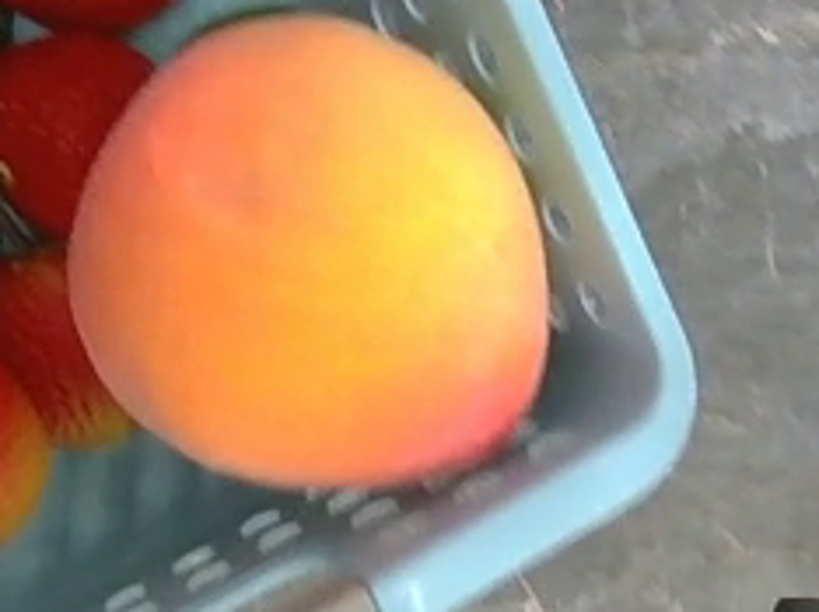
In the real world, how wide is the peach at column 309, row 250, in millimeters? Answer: ~73 millimeters
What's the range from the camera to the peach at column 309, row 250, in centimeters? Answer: ~19.4 centimeters
